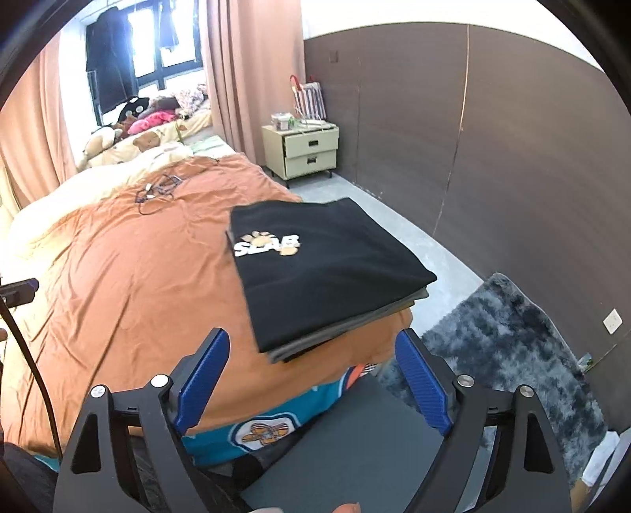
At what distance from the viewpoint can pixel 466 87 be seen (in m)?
0.75

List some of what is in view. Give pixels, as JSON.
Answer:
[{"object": "cream nightstand", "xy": [302, 148]}, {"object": "dark shaggy rug", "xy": [509, 339]}]

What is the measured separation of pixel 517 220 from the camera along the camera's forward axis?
33.10 inches

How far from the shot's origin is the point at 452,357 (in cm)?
76.1
